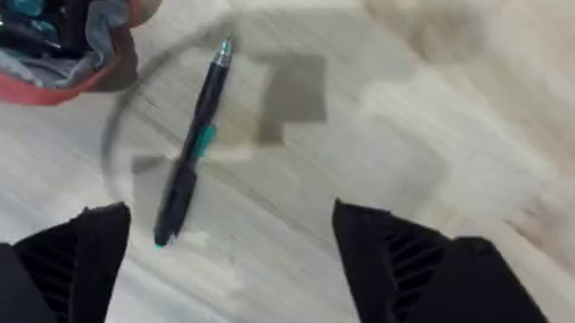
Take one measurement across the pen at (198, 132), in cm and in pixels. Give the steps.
Real size ~ 14.4 cm
Endpoints: (160, 247), (230, 39)
Size in the image = sqrt((230 - 160)**2 + (247 - 39)**2) = 219 px
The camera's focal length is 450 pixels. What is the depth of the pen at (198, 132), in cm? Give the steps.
Depth = focal length * real size / size in the image = 450 * 14.4 / 219 = 29.6 cm
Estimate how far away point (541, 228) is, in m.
0.31
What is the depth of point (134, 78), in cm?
28.0
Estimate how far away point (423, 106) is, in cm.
28.3
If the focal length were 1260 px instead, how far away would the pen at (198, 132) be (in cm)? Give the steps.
Depth = focal length * real size / size in the image = 1260 * 14.4 / 219 = 82.8 cm
